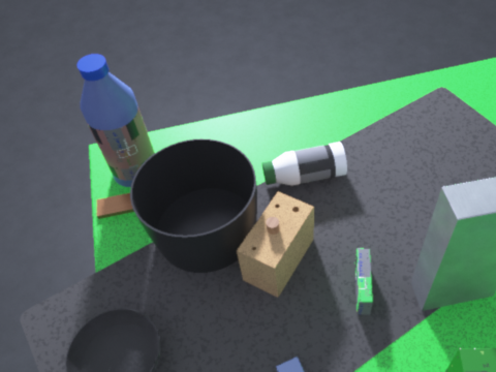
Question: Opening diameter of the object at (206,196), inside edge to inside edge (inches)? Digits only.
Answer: 5.3

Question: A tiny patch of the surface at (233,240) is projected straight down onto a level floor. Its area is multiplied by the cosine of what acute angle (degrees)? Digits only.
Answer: 85

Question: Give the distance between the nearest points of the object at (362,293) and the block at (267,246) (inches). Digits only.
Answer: 2.3

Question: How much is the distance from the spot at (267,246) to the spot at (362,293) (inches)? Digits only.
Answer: 4.4

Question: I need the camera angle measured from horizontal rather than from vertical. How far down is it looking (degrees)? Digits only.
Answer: 51

